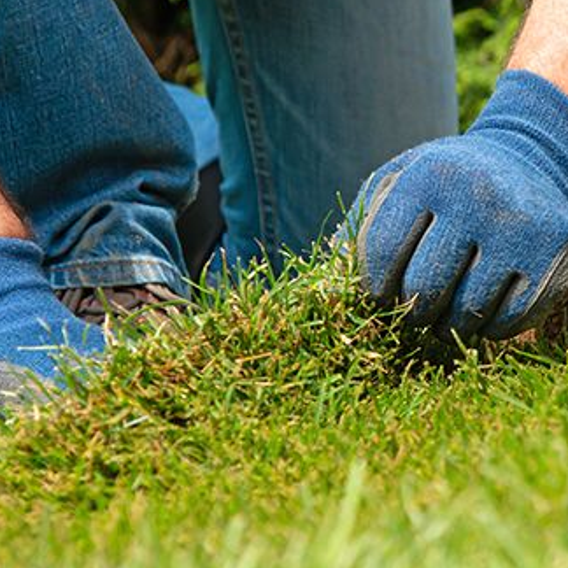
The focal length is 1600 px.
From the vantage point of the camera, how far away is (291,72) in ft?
9.94

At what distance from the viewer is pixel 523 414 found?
5.85 feet

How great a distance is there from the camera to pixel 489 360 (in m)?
2.06

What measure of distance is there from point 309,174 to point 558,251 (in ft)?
3.96

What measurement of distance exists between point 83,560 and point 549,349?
0.85 m

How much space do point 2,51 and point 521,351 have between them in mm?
939

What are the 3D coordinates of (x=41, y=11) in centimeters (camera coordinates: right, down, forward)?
(-37, -42, 244)

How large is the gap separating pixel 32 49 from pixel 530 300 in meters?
0.94

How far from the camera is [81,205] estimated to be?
8.30ft

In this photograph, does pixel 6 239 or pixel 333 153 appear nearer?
pixel 6 239

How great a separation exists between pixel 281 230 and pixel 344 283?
1196 millimetres

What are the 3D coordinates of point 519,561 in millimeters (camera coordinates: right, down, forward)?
(185, 218, 1270)

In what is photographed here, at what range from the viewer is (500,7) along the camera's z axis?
419 centimetres

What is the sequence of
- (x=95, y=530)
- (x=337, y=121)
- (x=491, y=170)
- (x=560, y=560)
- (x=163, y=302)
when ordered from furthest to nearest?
(x=337, y=121), (x=163, y=302), (x=491, y=170), (x=95, y=530), (x=560, y=560)

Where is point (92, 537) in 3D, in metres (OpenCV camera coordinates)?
(-0.18, 0.24, 1.51)

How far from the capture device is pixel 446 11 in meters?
3.18

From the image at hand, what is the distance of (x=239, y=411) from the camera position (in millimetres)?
1873

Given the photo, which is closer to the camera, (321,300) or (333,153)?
(321,300)

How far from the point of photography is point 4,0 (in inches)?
95.0

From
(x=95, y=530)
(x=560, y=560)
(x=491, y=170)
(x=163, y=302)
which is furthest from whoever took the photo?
(x=163, y=302)

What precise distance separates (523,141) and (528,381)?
31 cm

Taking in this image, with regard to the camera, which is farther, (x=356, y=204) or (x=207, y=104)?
(x=207, y=104)

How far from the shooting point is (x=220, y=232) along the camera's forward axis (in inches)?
133
